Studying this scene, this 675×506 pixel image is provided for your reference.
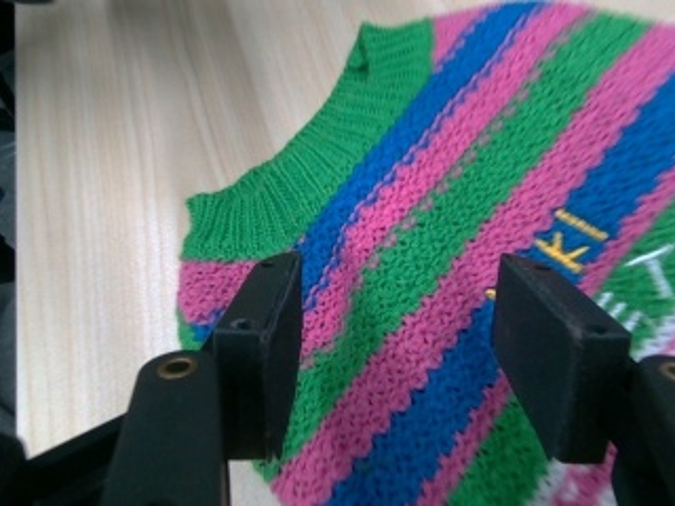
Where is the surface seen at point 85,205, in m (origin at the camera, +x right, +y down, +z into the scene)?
(-0.097, -0.018, 0.180)

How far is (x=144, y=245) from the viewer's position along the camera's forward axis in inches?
6.54

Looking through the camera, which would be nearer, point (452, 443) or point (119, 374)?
point (452, 443)

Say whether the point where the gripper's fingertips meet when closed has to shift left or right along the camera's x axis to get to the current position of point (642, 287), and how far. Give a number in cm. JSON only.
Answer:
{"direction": "right", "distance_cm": 5.2}

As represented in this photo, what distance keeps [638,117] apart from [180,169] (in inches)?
5.90

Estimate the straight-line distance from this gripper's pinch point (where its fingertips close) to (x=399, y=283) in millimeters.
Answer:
12

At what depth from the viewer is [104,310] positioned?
15.9 cm

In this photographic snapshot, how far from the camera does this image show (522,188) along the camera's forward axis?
0.12m

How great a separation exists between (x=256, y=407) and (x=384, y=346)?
0.190ft

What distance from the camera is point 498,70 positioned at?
142mm

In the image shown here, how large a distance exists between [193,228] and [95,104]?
93mm

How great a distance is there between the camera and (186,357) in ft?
0.22

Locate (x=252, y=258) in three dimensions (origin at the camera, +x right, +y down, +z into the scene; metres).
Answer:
(-0.025, 0.002, 0.135)

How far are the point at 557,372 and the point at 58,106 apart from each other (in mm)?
227

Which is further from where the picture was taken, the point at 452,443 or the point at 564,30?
the point at 564,30

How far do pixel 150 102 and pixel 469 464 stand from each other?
18.3 centimetres

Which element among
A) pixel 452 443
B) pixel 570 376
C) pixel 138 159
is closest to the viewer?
pixel 570 376

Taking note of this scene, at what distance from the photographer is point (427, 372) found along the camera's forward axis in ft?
0.35

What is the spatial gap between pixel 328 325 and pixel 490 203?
53mm

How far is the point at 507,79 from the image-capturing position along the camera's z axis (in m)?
0.14

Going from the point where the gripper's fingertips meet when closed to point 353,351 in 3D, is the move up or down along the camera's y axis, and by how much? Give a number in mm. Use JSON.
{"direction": "down", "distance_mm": 20}

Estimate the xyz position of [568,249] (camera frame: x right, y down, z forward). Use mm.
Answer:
(53, -1, 103)

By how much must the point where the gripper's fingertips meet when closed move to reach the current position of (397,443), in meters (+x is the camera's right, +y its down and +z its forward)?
(0.002, 0.041, 0.001)

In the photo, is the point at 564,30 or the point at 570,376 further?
the point at 564,30

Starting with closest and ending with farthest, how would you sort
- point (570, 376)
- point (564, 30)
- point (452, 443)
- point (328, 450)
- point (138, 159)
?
point (570, 376) < point (452, 443) < point (328, 450) < point (564, 30) < point (138, 159)

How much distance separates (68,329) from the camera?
15.9 cm

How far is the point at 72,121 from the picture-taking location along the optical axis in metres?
0.20
